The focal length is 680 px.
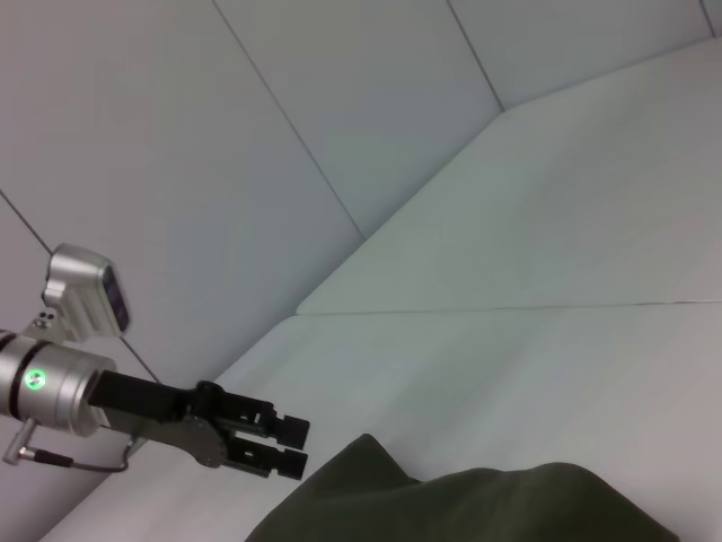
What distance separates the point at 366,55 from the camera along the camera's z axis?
1.12 m

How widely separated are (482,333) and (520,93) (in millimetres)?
728

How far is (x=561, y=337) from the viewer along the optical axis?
1.844ft

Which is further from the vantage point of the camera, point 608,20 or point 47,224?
point 608,20

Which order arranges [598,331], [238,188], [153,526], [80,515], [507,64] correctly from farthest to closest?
[507,64] → [238,188] → [80,515] → [153,526] → [598,331]

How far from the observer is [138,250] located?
910 mm

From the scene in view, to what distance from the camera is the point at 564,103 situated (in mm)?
1121

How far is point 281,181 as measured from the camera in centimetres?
103.6

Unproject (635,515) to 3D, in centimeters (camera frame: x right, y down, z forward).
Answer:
(13.2, 11.9, 34.0)

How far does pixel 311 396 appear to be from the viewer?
2.370 ft

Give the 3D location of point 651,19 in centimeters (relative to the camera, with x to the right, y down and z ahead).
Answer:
(41.9, -37.4, 102.0)

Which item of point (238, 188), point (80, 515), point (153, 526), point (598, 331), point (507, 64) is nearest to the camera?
point (598, 331)

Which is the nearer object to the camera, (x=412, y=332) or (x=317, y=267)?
(x=412, y=332)

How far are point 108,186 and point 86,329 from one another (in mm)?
390

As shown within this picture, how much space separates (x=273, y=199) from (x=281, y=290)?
0.453 ft

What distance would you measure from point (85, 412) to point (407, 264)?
1.667 ft

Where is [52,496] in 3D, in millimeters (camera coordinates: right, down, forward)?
(-382, 271, 838)

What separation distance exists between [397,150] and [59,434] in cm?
66.9

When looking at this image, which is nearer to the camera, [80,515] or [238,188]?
[80,515]

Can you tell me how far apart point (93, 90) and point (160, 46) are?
114 millimetres

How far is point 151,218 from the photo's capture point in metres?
0.92

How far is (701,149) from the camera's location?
71.3cm

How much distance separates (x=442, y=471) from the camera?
498mm
